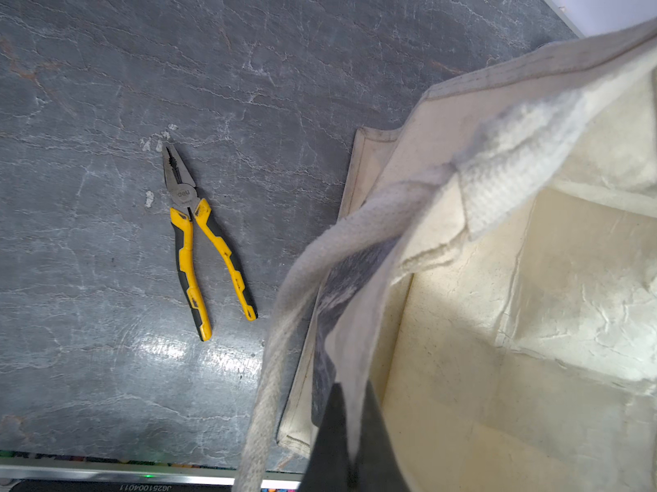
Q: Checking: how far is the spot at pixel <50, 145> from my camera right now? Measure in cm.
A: 24.7 centimeters
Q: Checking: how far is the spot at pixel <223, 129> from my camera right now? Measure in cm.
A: 28.5 centimeters
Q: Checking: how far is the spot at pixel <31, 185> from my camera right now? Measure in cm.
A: 24.6 centimeters
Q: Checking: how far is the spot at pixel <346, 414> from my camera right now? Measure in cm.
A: 7.4 centimeters
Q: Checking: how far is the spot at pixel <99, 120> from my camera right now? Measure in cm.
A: 25.6 centimeters
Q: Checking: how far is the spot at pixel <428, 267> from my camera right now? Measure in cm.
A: 9.2 centimeters
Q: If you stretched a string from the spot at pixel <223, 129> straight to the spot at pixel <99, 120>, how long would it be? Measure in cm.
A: 10.2 centimeters
